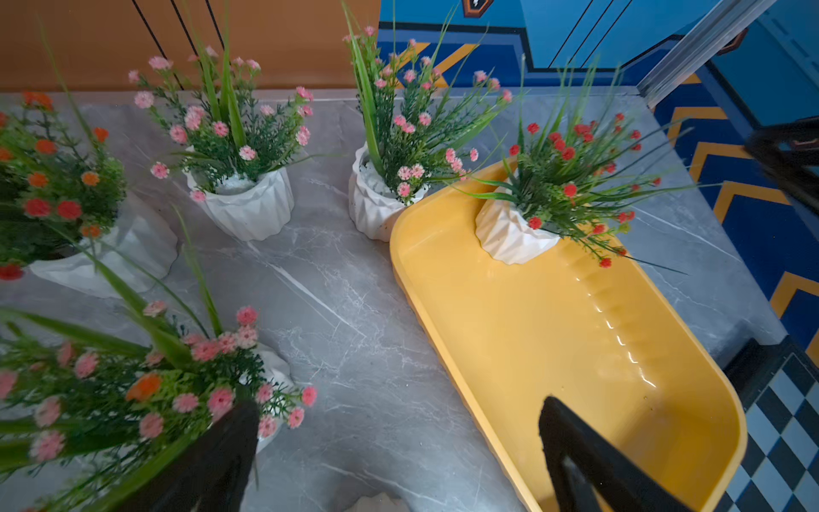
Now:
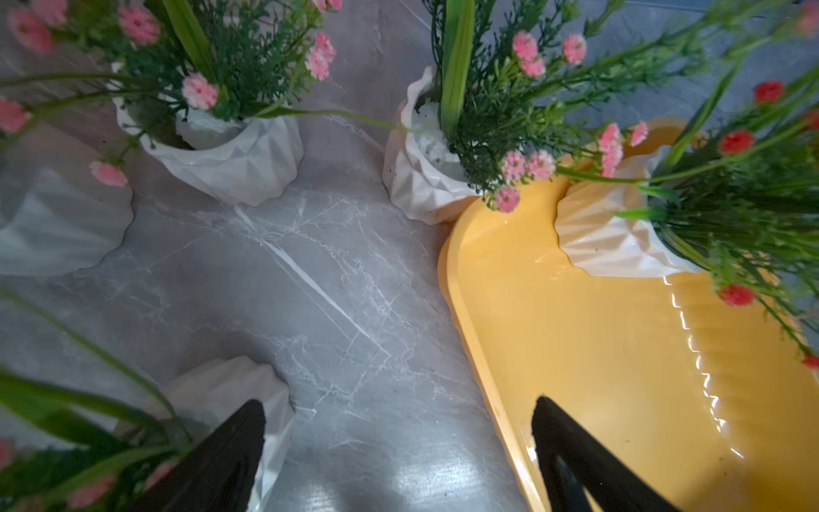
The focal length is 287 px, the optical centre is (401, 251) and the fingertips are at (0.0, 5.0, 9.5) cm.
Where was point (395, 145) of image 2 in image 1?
[352, 186]
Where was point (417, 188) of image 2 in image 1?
[368, 209]
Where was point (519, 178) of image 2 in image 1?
[408, 178]
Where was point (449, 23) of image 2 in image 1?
[365, 111]
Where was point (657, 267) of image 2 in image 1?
[534, 240]
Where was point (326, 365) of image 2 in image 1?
[317, 347]
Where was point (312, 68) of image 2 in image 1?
[299, 140]
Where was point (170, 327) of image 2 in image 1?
[201, 329]
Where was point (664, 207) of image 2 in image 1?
[511, 195]
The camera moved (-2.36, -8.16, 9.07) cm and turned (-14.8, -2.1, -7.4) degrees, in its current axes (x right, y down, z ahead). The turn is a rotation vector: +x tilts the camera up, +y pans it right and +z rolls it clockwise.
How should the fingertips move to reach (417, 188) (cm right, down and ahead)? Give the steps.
Match in image 1: (368, 209)
Lens distortion: small
With the camera's turn undone = (368, 209) rotated by (14.8, 2.1, 7.4) degrees = (388, 125)
Disparity in y = 125 - 188 = -63 px
Pixels from centre = 125 - 251 = -126 px
Depth = (focal length * move down - pixels from centre * move ahead) / disparity = (287 * (-8.16) - (-126) * 9.07) / (-63) = (-2341.92 - (-1142.82)) / (-63) = -1199.1 / (-63) = 19.0 cm
Right of the camera ~ 1.1 cm
Down from the camera ~ -3.9 cm
Offset = (right, down, depth) - fingertips = (1.1, -3.9, 19.0) - (0.0, 5.0, 9.5) = (1.1, -8.9, 9.5) cm
Is that point where the fingertips would close? no
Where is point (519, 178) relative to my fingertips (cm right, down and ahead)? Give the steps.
Match in image 1: (408, 178)
Lens distortion: small
With the camera's turn undone = (408, 178) rotated by (14.8, 2.1, 7.4) degrees = (435, 94)
Disparity in x = 435 - 519 = -84 px
Pixels from centre = 435 - 401 = 34 px
Depth = (focal length * move right - pixels from centre * move ahead) / disparity = (287 * (-2.36) - 34 * 9.07) / (-84) = (-677.32 - 308.38) / (-84) = -985.7 / (-84) = 11.7 cm
Right of the camera ~ 4.8 cm
Down from the camera ~ -2.8 cm
Offset = (right, down, depth) - fingertips = (4.8, -2.8, 11.7) - (0.0, 5.0, 9.5) = (4.8, -7.8, 2.2) cm
Is that point where the fingertips would close? no
